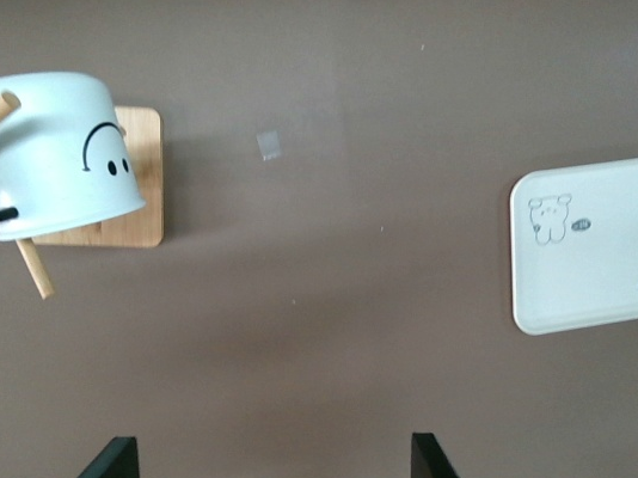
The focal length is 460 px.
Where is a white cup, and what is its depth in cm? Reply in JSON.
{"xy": [55, 163], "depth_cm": 27.2}
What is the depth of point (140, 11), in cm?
51.3
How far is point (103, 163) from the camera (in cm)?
28.8
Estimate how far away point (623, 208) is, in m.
0.617
